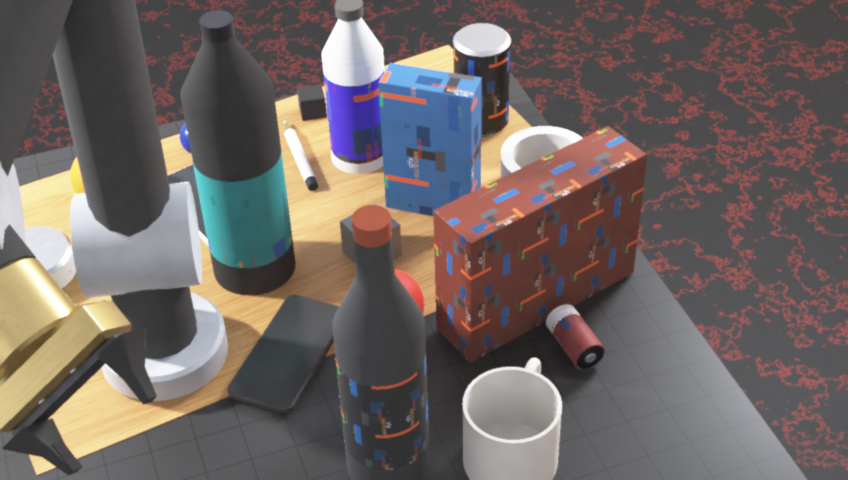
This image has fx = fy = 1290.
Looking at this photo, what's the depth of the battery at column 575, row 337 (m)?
1.25 meters

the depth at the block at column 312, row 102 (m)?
1.55 meters

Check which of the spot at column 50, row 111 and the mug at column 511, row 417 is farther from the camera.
the spot at column 50, row 111

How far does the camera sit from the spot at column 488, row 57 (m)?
1.46 meters

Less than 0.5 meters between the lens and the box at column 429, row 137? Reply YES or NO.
NO

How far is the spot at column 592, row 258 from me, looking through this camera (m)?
1.29 meters

